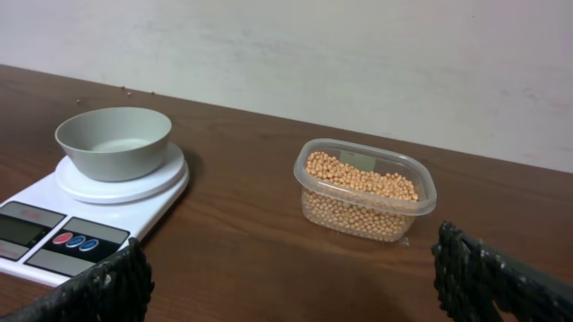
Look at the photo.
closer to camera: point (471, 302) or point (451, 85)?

point (471, 302)

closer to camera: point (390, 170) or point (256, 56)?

point (390, 170)

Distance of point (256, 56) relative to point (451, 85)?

approximately 37.7 cm

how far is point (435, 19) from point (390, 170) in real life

approximately 30.0 cm

